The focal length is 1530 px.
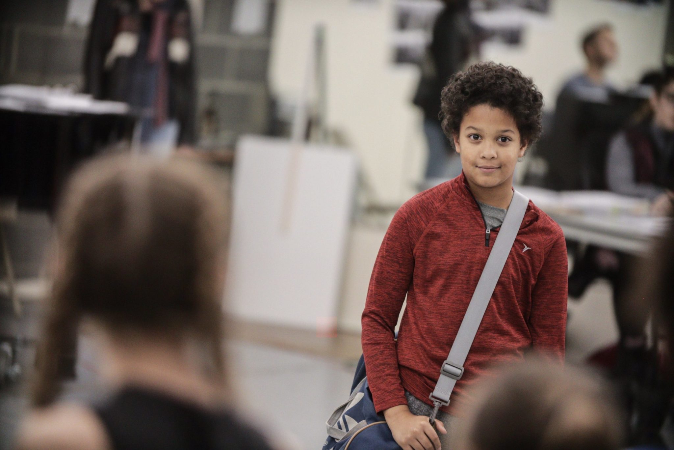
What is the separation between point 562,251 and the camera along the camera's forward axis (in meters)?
2.85

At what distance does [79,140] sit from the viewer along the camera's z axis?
791 centimetres

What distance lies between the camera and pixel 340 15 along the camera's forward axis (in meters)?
11.1

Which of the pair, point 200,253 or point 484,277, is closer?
point 200,253

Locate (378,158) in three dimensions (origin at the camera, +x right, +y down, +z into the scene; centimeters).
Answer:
(31, -49, 1117)

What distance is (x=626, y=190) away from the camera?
29.1ft

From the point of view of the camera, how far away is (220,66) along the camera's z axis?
11141 millimetres

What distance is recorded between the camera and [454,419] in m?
2.79

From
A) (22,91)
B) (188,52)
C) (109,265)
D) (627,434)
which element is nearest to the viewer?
(109,265)

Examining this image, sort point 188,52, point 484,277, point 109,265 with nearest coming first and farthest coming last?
point 109,265 → point 484,277 → point 188,52

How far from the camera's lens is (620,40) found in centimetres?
1109

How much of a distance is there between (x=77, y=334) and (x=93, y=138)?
20.1ft

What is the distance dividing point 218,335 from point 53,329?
0.70ft

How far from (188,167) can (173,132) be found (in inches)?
345

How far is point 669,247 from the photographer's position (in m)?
1.92

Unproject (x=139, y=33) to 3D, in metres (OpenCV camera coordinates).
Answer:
(-1.32, -1.27, 10.20)

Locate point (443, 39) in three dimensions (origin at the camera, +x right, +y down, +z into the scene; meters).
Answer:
(0.73, -1.28, 10.52)

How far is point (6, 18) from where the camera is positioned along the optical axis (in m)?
10.0

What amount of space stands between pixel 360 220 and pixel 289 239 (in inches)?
32.6

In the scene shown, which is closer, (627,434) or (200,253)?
(200,253)

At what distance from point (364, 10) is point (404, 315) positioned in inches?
327

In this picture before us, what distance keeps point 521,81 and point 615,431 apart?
116 centimetres

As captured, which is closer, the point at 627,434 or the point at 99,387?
the point at 99,387
